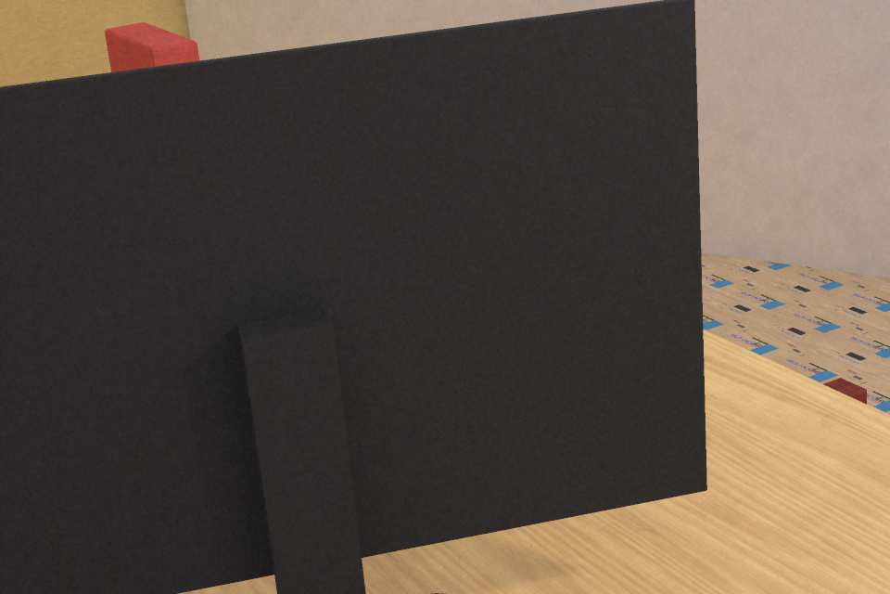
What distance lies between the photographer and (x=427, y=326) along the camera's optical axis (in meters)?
0.930

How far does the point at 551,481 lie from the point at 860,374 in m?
2.590

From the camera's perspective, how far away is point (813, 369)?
11.366 ft

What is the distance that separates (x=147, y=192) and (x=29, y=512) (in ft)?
0.710

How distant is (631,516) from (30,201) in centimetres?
57.1

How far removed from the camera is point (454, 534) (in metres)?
0.984

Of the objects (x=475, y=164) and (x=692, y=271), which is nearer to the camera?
(x=475, y=164)

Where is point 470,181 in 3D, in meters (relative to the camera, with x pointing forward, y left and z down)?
(0.904, -0.016, -0.070)

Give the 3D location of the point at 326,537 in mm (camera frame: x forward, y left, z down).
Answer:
(934, 75, 152)

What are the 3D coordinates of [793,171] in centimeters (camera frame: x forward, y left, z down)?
(401.1, -94.4, -34.1)

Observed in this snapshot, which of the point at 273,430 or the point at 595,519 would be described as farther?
the point at 595,519

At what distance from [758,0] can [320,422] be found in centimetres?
324.1

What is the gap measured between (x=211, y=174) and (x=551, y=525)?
0.472 m

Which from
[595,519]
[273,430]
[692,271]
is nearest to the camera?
[273,430]

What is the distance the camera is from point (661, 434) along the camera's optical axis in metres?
0.995

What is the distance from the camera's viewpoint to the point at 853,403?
1.351 m

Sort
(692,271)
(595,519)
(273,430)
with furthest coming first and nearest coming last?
(595,519), (692,271), (273,430)

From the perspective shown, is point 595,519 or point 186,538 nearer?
point 186,538

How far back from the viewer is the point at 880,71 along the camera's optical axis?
3779 mm

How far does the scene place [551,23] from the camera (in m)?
0.882

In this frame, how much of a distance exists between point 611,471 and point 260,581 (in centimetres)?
31.7

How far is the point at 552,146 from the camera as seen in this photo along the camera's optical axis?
2.979 ft

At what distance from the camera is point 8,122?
830mm
